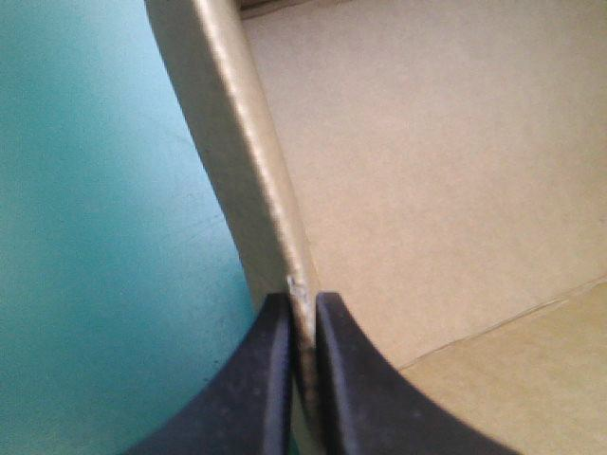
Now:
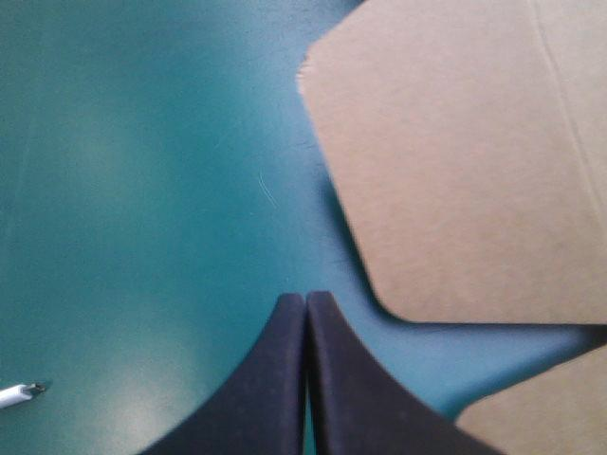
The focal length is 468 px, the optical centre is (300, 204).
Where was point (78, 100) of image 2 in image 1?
out of view
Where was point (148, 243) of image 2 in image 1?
out of view
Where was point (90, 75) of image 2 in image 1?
out of view
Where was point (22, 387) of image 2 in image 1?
out of view
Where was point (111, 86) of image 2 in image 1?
out of view
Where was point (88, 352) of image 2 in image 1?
out of view
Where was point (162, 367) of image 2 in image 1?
out of view
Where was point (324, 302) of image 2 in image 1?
on the gripper
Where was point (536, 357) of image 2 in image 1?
out of view
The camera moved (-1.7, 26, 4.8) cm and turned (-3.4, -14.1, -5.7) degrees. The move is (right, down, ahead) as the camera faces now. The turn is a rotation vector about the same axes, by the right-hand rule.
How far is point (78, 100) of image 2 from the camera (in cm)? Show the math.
Same point in image 1: out of view, so can't triangulate
Depth ≈ 28.5 cm
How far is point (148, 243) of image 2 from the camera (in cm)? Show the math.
Same point in image 1: out of view, so can't triangulate
Depth ≈ 25.3 cm
